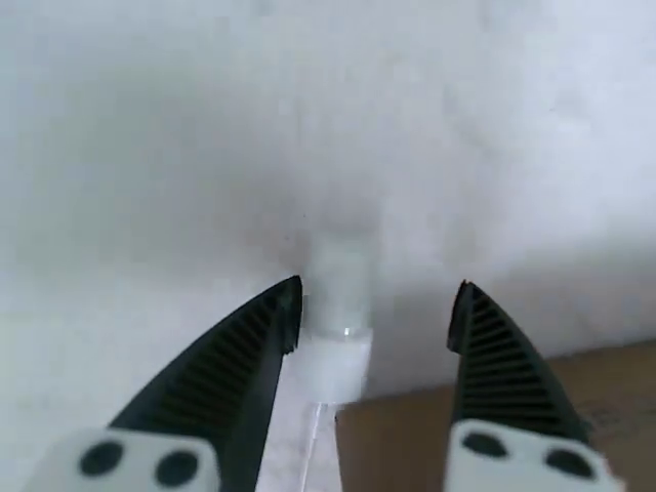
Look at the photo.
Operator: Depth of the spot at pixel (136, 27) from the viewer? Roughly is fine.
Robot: 0.11 m.
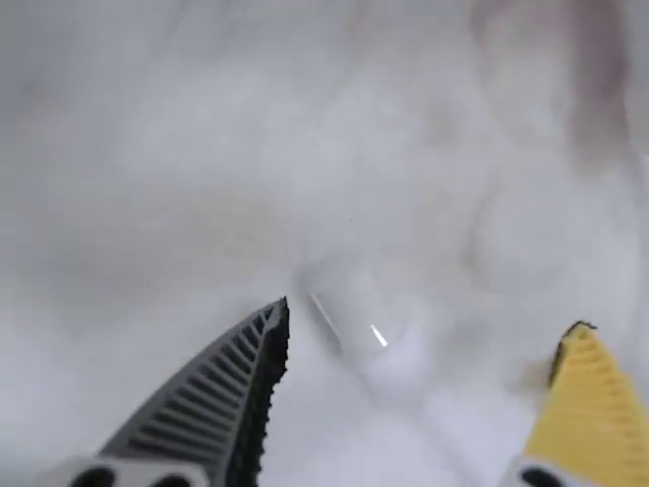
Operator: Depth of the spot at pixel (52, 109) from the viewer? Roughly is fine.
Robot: 0.12 m.
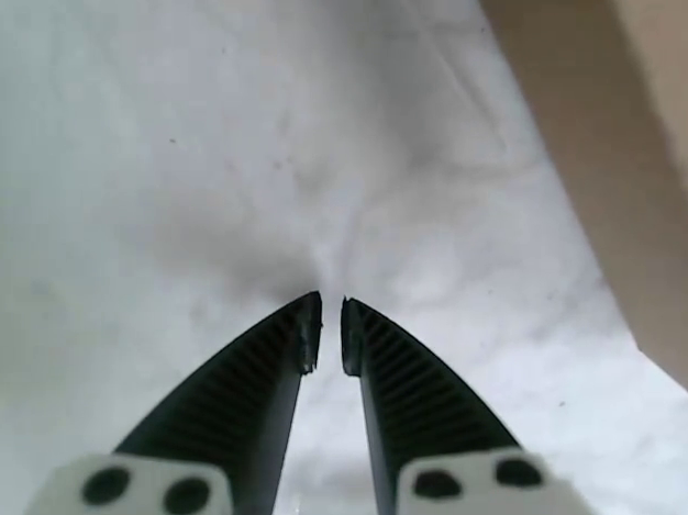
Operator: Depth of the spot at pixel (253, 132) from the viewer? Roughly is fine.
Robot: 0.12 m.
